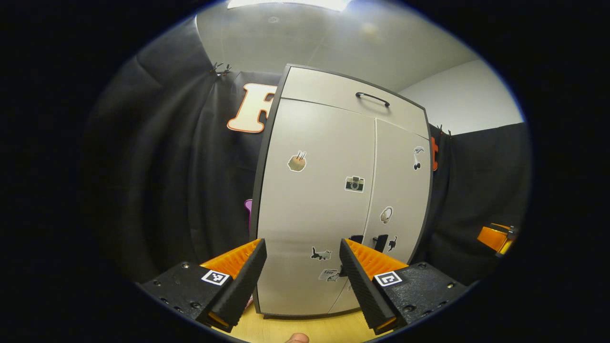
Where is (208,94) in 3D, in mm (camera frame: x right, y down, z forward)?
(-546, -513, 633)

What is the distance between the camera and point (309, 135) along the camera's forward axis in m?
0.36

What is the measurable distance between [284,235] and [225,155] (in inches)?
20.77

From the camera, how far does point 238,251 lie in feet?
0.36

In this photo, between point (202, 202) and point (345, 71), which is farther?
point (345, 71)

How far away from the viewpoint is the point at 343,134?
1.238 feet

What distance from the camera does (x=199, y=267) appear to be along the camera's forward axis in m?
0.06

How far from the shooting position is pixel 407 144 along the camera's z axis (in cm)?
41.3

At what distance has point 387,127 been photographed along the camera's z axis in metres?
0.41

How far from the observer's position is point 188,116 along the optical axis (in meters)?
0.52

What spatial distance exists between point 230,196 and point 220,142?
0.30 metres

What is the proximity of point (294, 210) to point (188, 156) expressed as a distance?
59.4cm

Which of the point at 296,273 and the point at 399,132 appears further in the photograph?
the point at 399,132

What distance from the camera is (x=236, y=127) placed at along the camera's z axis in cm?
65.0

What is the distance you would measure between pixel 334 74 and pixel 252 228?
58.3 cm

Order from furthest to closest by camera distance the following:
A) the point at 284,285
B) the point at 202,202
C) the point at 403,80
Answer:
1. the point at 403,80
2. the point at 202,202
3. the point at 284,285

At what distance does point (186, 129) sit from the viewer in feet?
1.73

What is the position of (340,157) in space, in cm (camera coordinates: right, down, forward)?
(9.1, -4.4, 36.9)

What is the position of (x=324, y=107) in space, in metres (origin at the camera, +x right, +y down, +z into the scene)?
(0.056, -0.205, 0.381)

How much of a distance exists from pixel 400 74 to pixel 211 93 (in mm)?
2284

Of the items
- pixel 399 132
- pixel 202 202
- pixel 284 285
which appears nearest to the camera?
pixel 284 285

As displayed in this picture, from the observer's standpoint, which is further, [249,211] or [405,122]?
[249,211]

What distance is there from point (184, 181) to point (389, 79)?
2623 millimetres
